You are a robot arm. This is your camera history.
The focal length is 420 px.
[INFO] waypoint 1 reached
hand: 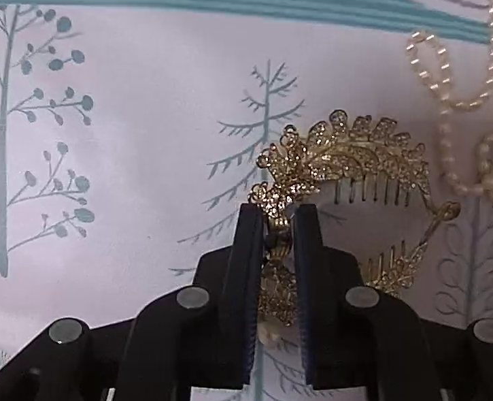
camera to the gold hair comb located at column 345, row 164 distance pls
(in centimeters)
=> 13.6 centimeters.
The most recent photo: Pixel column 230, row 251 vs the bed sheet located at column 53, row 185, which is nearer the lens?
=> Pixel column 230, row 251.
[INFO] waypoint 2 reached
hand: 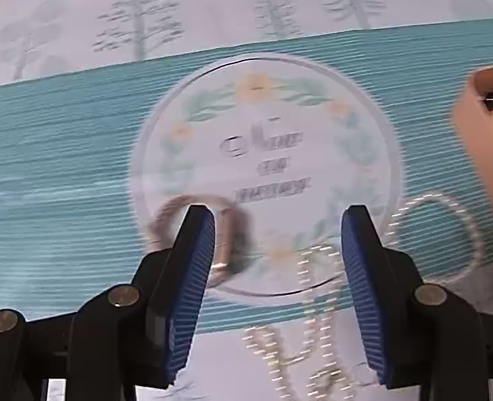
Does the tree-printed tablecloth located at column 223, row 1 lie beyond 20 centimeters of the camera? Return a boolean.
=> True
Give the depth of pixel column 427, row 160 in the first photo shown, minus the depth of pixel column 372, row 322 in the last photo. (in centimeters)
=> 6.5 centimeters.
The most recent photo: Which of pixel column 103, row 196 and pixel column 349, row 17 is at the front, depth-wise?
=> Pixel column 103, row 196.
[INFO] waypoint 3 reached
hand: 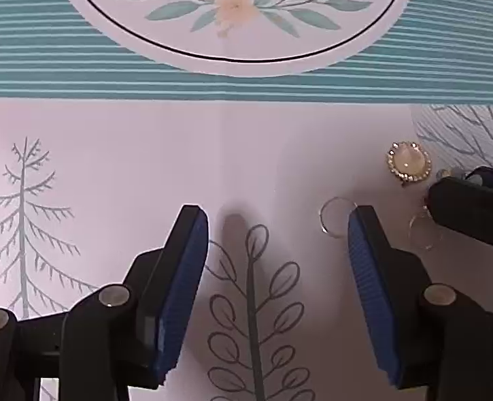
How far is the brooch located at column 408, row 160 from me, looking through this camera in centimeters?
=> 16.6 centimeters.
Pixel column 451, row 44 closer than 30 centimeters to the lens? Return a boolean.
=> True
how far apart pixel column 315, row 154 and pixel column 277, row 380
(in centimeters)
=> 9.0 centimeters.
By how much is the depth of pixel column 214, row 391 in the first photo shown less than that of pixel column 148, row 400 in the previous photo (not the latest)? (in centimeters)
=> 10.2 centimeters.
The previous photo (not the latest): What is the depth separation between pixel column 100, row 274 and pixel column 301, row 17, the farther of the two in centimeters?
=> 7.3 centimeters.
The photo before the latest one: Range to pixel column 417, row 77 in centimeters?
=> 32.8 centimeters.
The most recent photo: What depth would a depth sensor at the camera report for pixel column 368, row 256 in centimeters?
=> 10.0 centimeters.
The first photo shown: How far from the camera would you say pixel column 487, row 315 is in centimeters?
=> 15.3 centimeters.
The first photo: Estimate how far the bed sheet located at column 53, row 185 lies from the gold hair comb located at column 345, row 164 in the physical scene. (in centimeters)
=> 10.4 centimeters.
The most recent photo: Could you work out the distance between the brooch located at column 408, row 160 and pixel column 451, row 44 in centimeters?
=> 7.3 centimeters.
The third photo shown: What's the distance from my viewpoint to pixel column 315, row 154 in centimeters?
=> 16.3 centimeters.
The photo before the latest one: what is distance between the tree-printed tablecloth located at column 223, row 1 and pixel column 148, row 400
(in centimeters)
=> 34.7 centimeters.
